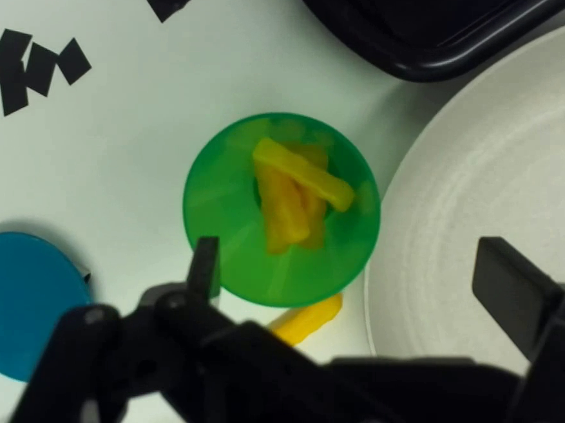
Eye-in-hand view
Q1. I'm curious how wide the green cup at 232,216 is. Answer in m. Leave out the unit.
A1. 0.086

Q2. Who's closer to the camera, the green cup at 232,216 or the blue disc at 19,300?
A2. green cup

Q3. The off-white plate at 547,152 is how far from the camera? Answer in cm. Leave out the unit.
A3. 22.9

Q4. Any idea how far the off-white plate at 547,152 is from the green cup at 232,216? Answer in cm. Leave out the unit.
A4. 15.5

